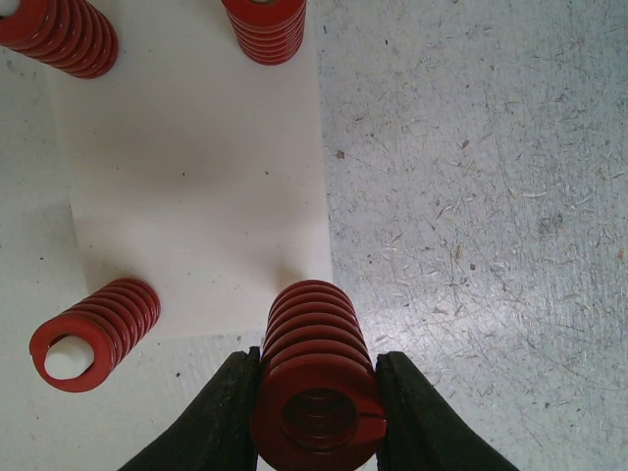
Q1. From this vantage point, how far off is pixel [367, 402]?
[a] 1.0 inches [b] 3.3 inches [c] 1.8 inches
A1. [b]

Q2. Depth-wise, pixel [293, 262] or pixel [318, 348]: which comes first?
[a] pixel [293, 262] [b] pixel [318, 348]
A2. [b]

Q3. So how far away from us is pixel [102, 374] in this picture?
[a] 15.4 inches [b] 5.3 inches [c] 10.8 inches [d] 7.6 inches
A3. [b]

Q4. is the camera less than 12 inches away from pixel [178, 200]
[a] No [b] Yes
A4. [b]

Q5. Estimate, in the real 3D scene, the distance from pixel [318, 348] to pixel [293, 262].
[a] 8.5 inches [b] 18.6 inches [c] 3.9 inches
A5. [c]

